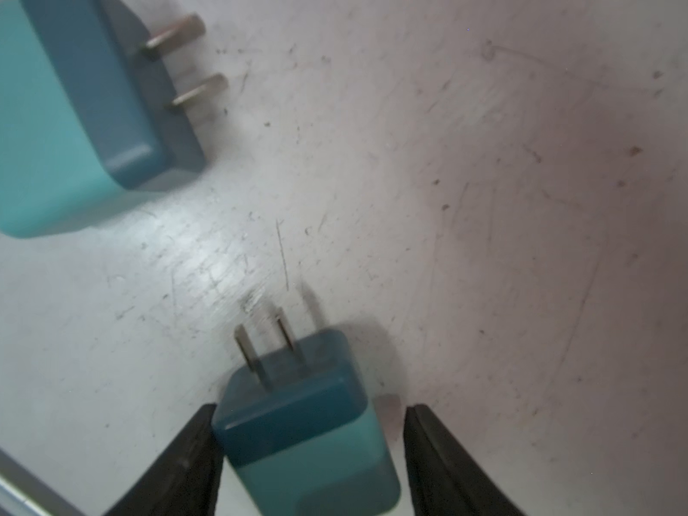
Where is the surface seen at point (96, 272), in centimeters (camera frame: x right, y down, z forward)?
(-7.8, 0.4, 8.5)

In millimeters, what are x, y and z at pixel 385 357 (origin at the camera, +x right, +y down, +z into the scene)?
(14, 32, 101)

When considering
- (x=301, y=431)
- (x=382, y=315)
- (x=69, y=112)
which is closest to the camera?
(x=69, y=112)

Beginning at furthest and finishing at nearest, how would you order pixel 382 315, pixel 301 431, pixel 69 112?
pixel 382 315 → pixel 301 431 → pixel 69 112

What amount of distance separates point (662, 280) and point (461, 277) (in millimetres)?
68

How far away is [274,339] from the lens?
9.6 cm

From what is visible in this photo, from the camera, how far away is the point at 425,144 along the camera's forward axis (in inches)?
3.51

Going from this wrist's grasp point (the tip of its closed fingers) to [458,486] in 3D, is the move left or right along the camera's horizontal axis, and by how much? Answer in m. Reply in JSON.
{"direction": "right", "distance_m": 0.033}

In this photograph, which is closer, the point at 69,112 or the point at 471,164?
the point at 69,112

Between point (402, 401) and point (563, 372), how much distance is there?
0.06 meters

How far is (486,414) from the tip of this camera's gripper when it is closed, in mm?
59

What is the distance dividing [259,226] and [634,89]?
118 mm

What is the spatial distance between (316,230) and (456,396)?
0.07 m

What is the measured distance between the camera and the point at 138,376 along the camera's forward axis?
0.305ft

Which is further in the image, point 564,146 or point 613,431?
point 613,431

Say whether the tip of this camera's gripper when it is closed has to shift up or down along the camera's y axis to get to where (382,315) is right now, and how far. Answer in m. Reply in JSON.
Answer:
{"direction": "up", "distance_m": 0.033}

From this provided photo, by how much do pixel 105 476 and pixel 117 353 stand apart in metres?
0.05

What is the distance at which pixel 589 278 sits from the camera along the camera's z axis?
0.10 metres

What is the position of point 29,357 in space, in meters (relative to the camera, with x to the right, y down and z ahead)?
(-0.104, 0.030, 0.087)

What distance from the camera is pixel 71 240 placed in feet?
0.27

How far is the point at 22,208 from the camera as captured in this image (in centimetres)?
5.9

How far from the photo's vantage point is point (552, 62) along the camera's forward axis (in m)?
0.09

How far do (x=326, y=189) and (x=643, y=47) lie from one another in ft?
0.33

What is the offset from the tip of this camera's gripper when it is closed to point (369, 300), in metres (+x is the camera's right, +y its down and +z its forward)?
(0.015, -0.037, 0.001)

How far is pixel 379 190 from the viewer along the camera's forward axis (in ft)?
0.30

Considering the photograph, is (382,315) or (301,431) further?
(382,315)

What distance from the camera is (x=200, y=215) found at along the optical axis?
85 millimetres
